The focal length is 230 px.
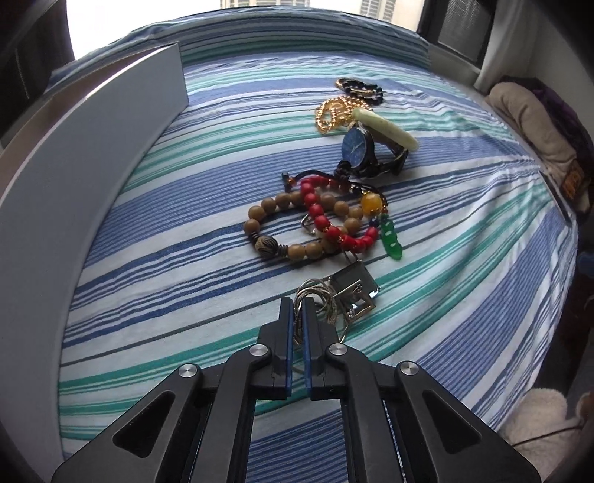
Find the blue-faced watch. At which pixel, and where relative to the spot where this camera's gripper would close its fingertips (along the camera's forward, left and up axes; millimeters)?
(358, 151), offset (46, -54, 115)

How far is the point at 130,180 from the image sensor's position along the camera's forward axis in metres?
0.177

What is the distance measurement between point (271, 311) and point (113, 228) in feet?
0.499

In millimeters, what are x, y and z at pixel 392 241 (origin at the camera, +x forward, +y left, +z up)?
(159, -73, 3)

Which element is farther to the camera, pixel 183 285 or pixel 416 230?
pixel 416 230

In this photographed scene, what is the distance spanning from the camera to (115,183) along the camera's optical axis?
0.159 m

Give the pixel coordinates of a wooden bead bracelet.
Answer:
(278, 230)

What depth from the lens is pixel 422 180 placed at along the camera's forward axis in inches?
7.95

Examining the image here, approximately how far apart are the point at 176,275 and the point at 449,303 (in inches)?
7.74

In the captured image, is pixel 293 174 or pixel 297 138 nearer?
pixel 293 174

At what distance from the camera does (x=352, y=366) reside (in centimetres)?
6.9

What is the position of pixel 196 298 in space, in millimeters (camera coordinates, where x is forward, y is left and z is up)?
(131, 61, -33)

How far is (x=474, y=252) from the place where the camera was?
16.4 centimetres

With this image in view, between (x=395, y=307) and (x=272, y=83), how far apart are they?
347 millimetres

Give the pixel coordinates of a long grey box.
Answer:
(93, 149)

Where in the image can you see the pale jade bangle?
(386,128)

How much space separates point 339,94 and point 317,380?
35.0 centimetres

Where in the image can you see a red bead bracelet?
[327, 219]

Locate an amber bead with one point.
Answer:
(371, 203)

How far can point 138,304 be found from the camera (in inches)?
4.83

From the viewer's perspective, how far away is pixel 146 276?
133mm

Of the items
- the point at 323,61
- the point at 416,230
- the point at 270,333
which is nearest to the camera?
the point at 270,333

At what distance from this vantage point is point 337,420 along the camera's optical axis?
0.329 ft
